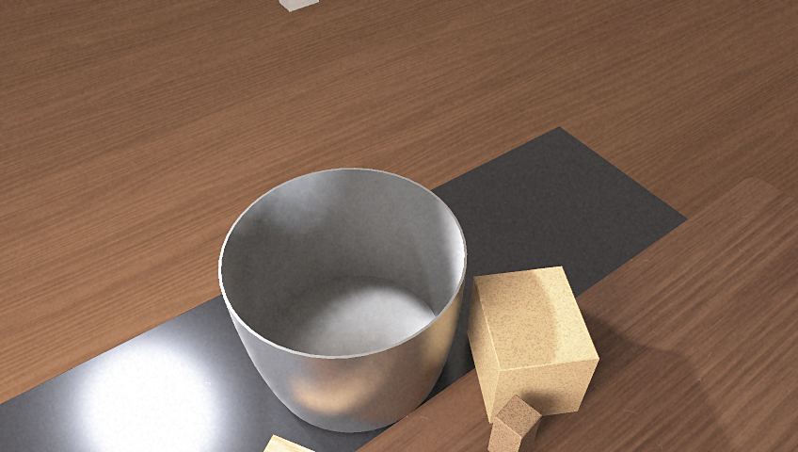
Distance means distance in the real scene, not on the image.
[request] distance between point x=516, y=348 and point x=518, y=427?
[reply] 5.0 cm.
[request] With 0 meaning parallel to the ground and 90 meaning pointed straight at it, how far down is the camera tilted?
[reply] 47°.
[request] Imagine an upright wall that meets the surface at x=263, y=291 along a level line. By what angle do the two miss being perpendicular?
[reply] 83°.
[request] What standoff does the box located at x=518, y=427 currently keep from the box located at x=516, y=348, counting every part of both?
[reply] 0.5 cm.
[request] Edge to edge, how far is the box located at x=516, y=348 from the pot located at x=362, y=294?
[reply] 1.1 cm.
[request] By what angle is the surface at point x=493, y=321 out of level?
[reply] 0°.
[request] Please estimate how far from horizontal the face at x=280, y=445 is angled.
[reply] 0°.
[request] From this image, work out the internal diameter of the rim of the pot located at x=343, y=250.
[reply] 16.1 cm.
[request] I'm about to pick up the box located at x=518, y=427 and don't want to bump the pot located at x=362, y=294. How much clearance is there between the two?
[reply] 5.0 cm.
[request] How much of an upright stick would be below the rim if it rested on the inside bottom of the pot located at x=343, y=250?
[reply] 11.6 cm.
